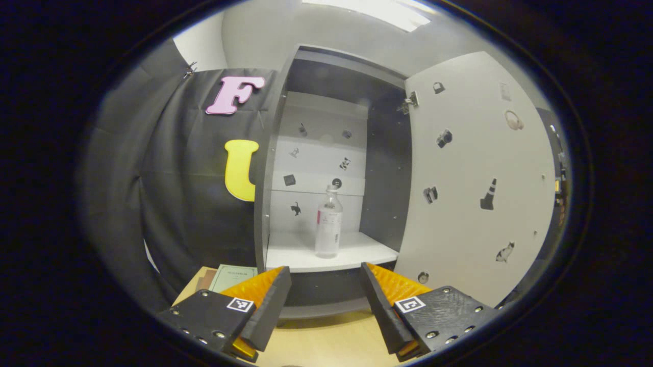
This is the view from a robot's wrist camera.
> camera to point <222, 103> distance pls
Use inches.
Point <222, 103> sits about 26 in away.
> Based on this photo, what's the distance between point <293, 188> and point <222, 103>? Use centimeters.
70 cm
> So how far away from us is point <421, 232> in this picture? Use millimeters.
That's 336 mm.
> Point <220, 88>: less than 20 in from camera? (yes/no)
no
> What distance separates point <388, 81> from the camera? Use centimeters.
37 cm.
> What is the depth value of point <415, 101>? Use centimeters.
The depth is 36 cm.
